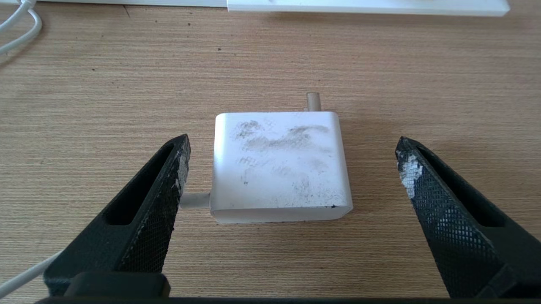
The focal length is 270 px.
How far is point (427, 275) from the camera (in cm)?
13.9
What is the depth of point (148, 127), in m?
0.16
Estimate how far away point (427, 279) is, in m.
0.14
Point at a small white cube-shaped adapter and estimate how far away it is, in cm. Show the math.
Pixel: (280, 182)
Endpoints: (213, 168), (346, 165)
Apparent span = √((346 - 213)² + (168 - 165)²) = 133 px
Physical span ≈ 5.7 cm
Distance from the camera = focal length × physical span / apparent span = 270 × 5.7 / 133 = 11.6 cm
